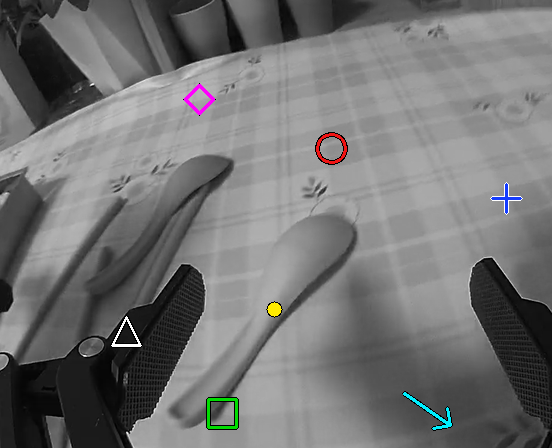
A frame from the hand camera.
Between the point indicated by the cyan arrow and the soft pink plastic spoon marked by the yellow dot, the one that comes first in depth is the point indicated by the cyan arrow.
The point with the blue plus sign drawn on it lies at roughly 19.1 centimetres from the camera.
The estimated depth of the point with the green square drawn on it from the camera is 16.7 centimetres.
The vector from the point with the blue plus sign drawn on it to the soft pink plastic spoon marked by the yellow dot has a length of 14.8 centimetres.
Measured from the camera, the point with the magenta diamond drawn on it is 38.3 centimetres away.
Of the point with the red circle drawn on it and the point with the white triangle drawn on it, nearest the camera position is the point with the white triangle drawn on it.
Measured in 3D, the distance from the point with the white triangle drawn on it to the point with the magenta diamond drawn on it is 34.2 centimetres.
